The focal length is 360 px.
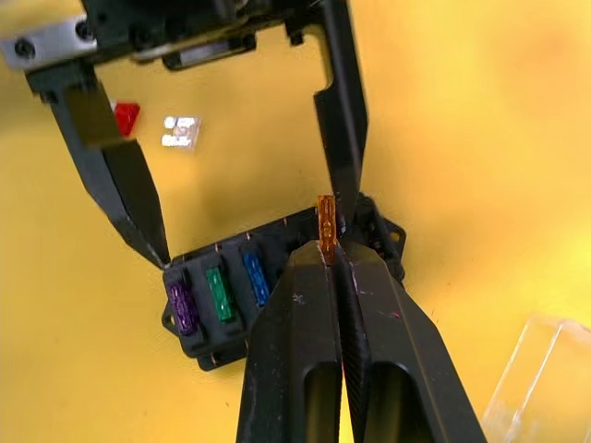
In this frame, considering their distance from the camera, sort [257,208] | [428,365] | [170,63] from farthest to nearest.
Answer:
[257,208], [170,63], [428,365]

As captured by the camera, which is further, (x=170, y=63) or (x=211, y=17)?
(x=170, y=63)

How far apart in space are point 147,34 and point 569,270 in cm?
17.9

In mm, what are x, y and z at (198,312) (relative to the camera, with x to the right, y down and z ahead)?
(-39, 36, 140)

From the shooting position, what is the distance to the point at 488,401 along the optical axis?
0.140 meters

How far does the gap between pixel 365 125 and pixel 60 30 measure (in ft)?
0.313

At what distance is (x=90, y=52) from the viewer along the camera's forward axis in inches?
4.17

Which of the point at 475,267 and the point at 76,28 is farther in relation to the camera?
the point at 475,267

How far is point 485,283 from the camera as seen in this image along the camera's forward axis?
5.93 inches

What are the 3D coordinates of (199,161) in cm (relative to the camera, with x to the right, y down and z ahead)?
(-4.7, -2.8, 17.4)

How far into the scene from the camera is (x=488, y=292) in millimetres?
150

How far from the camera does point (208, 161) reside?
0.174 meters

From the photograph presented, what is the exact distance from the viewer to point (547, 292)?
0.483ft

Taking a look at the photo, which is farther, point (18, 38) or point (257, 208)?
point (257, 208)

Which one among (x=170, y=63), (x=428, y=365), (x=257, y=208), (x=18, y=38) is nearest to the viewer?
(x=428, y=365)

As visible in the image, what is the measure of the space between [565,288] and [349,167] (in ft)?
0.350

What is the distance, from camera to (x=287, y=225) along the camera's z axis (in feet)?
0.476

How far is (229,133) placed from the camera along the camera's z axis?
0.175 m

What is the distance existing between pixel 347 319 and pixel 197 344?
0.088 metres

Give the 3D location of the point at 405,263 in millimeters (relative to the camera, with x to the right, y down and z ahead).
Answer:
(46, 18, 155)

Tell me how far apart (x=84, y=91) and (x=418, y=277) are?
5.63 inches

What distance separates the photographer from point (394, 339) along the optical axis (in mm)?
60

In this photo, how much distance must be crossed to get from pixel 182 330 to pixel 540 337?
0.462 feet
